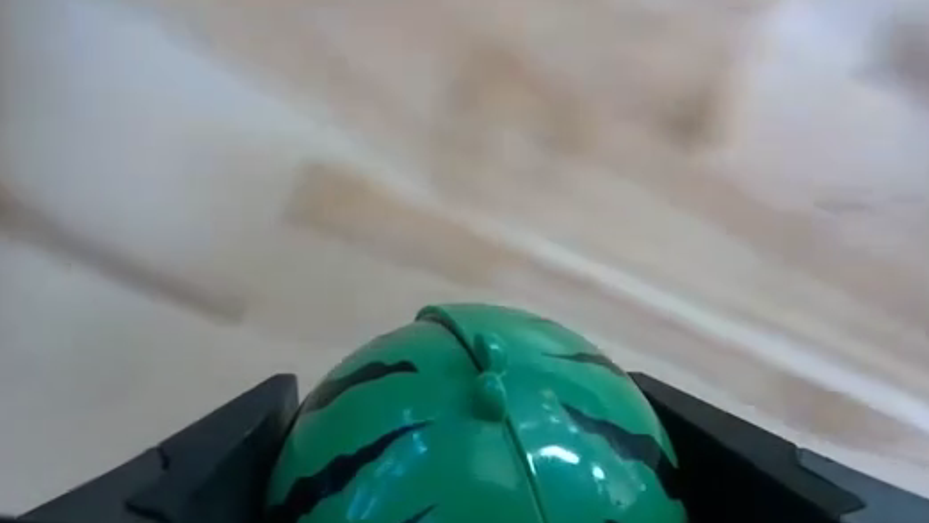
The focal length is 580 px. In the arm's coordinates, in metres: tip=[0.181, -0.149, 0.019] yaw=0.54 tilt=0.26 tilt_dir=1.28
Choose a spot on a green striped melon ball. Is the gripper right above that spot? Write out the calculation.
Green striped melon ball: pixel (476, 468)
Spot straight below the gripper: (470, 405)
Offset right in the picture ~ -0.012 m
Offset up in the picture ~ 0.009 m (as if seen from straight overhead; perspective puts the point's pixel below the landing spot)
Picture right, in the arm's axes = (cos(yaw), sin(yaw)) = (cos(0.54), sin(0.54)) = (0.858, 0.514)
Picture up, in the arm's axes = (-sin(yaw), cos(yaw)) = (-0.514, 0.858)
Move = offset right * picture right + offset up * picture up = -0.012 * (0.858, 0.514) + 0.009 * (-0.514, 0.858) = (-0.015, 0.002) m
Goal = tip + move = (0.181, -0.149) + (-0.015, 0.002) = (0.166, -0.147) m
Length of the move = sqrt((-0.015)**2 + 0.002**2) = 0.015 m
Lined up (within 0.02 m)? 0.015 < 0.02, so yes
